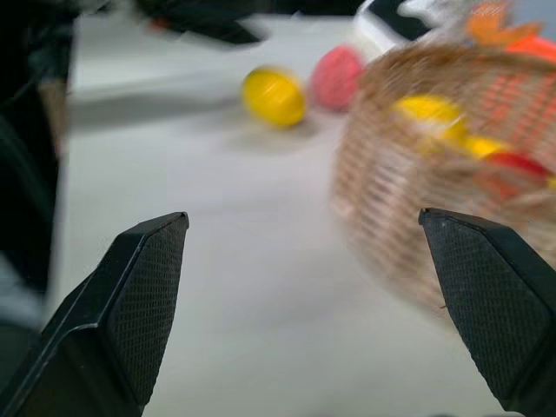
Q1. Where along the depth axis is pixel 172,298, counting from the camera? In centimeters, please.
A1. The range from the camera to pixel 172,298 is 8.7 cm.

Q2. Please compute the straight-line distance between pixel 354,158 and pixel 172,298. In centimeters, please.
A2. The straight-line distance between pixel 354,158 and pixel 172,298 is 16.6 cm.

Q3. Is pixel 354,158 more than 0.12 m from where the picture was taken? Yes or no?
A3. Yes.

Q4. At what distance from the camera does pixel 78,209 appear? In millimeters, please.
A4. The estimated depth of pixel 78,209 from the camera is 242 mm.

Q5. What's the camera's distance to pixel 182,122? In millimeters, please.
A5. The estimated depth of pixel 182,122 from the camera is 339 mm.

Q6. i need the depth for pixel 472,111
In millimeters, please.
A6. Along the camera's viewing axis, pixel 472,111 is 303 mm out.

